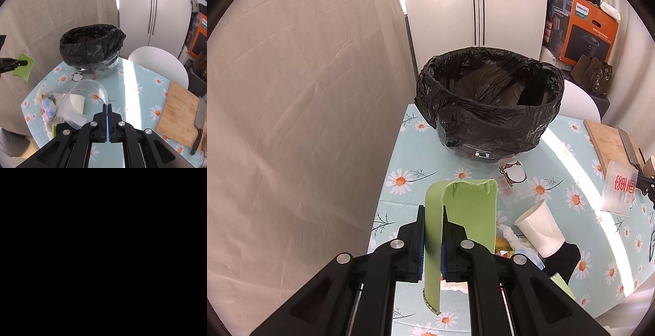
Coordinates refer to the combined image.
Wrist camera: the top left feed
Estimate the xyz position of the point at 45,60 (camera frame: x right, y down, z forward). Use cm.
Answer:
(-46.9, -18.6, 56.9)

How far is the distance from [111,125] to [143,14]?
128.9 cm

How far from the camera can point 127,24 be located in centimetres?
105.1

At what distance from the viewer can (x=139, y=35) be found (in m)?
1.067

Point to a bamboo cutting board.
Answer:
(182,114)

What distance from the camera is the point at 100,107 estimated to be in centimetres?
30.3

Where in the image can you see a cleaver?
(199,121)

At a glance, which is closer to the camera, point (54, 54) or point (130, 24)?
point (54, 54)

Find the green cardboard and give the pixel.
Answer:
(24, 70)

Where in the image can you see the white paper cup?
[77,103]

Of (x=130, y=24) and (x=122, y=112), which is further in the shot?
(x=130, y=24)

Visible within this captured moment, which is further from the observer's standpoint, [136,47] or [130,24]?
[136,47]

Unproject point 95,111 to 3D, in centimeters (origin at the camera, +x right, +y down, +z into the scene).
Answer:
(-2.8, 9.6, 29.6)

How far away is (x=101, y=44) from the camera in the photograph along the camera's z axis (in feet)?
0.766

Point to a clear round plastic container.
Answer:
(84, 101)

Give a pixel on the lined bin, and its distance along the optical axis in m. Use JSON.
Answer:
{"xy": [91, 46], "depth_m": 0.233}

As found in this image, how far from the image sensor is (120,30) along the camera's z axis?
23.5 cm

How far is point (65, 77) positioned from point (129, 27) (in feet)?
3.921

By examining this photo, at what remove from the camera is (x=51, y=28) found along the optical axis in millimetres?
475

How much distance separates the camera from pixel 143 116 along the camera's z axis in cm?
26.4

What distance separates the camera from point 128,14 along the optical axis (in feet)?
2.960

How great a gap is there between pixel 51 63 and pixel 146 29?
1219 millimetres

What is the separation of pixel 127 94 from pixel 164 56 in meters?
0.317
